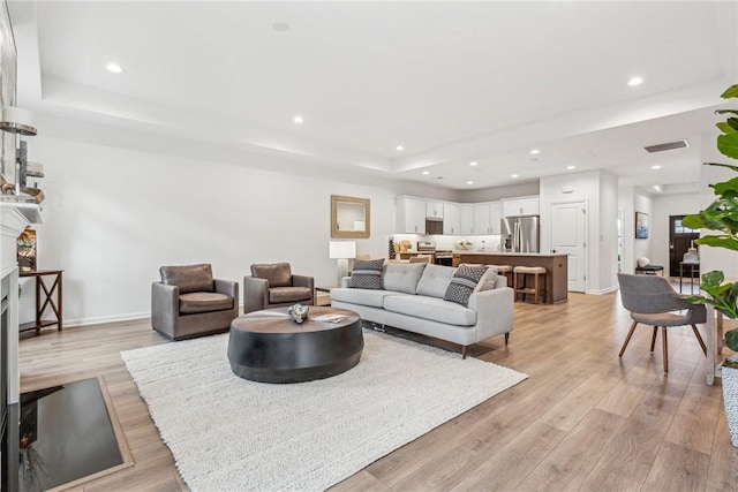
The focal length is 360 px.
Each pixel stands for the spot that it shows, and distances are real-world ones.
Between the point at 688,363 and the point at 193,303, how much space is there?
511cm

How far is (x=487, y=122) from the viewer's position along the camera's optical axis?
5.61m

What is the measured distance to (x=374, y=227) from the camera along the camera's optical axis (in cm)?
844

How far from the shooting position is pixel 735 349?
6.61 ft

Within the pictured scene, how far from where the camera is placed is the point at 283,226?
22.5 feet

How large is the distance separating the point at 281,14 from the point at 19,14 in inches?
76.9

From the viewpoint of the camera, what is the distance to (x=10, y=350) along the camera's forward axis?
2371 millimetres

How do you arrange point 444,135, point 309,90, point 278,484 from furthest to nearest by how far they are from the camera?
point 444,135 → point 309,90 → point 278,484

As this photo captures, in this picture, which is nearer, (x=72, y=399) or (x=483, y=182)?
(x=72, y=399)

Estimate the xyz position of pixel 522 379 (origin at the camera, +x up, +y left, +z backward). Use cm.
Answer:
(-110, -126, -298)

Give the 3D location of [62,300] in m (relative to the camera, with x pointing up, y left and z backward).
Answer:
(-0.70, 3.98, -4.73)

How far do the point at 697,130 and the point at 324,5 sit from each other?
5.35 metres

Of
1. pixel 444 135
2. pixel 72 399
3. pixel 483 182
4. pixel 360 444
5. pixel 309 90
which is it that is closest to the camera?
pixel 360 444

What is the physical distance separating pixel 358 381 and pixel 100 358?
8.48ft

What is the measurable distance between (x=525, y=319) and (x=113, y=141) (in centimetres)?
636

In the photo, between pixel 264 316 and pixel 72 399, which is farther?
pixel 264 316

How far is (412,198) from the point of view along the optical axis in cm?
891

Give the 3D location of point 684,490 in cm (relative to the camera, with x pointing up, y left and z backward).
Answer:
(-113, -146, -168)

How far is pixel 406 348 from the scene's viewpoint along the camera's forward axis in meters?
3.77

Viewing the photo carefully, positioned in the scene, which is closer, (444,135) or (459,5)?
(459,5)

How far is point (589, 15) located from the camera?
9.63 feet

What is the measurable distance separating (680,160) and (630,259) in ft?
12.8

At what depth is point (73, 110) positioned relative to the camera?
4.37 metres
